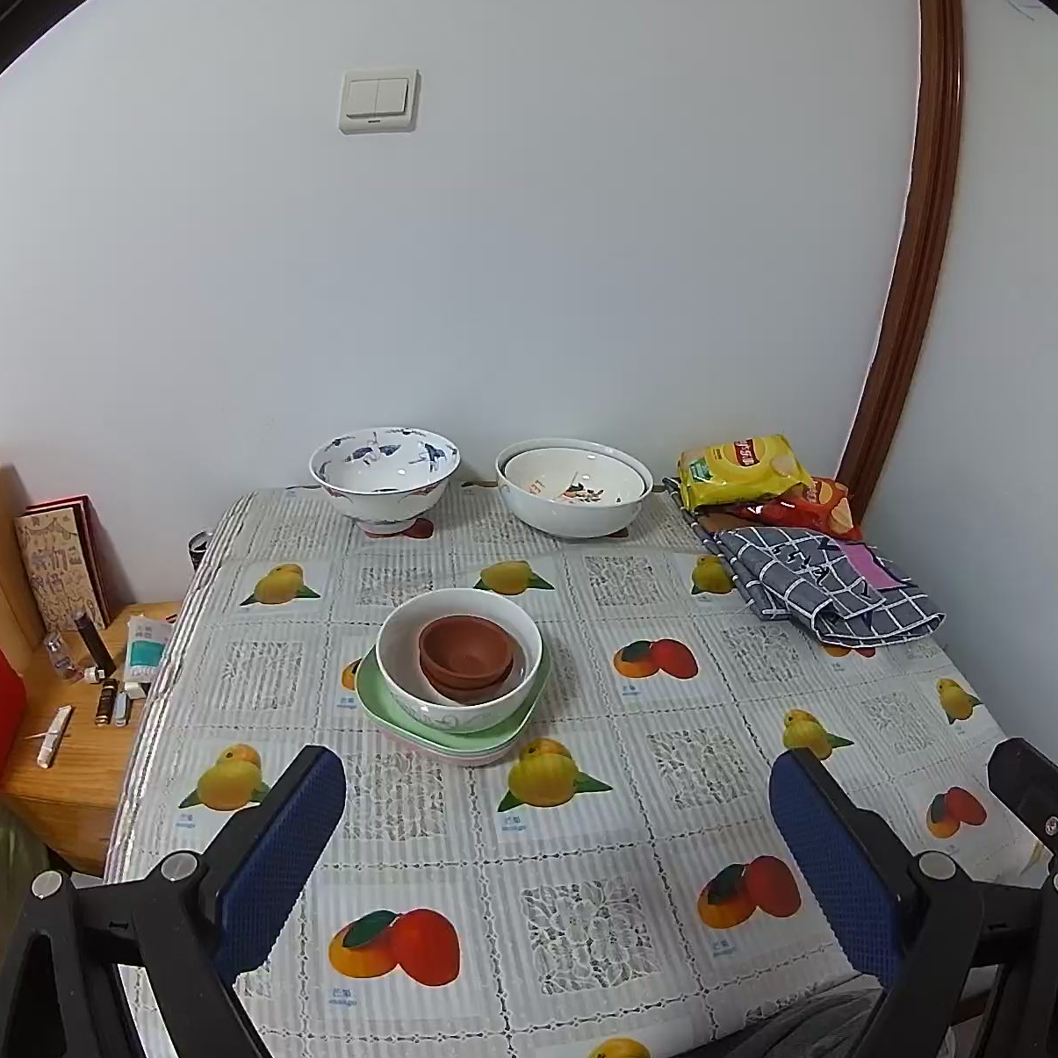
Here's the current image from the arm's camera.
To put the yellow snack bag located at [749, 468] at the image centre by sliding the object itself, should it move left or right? left
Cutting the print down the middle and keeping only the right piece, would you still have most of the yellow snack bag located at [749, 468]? yes
